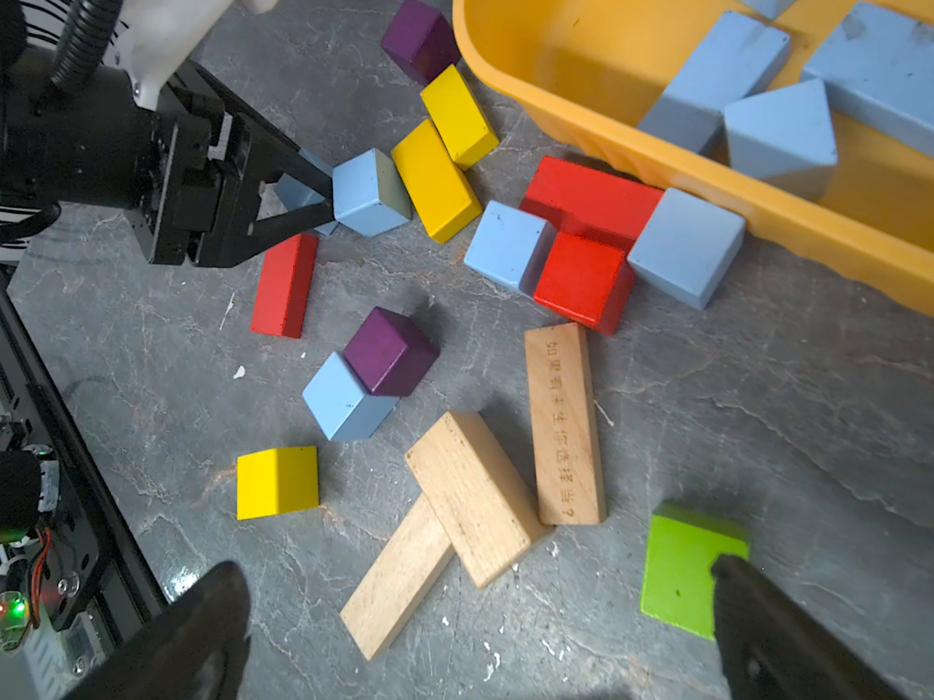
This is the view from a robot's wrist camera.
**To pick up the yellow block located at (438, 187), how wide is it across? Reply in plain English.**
For the yellow block located at (438, 187), the width is 2.9 cm.

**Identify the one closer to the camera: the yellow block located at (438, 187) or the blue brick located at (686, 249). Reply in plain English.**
Of the yellow block located at (438, 187) and the blue brick located at (686, 249), the one in front from the camera's view is the blue brick.

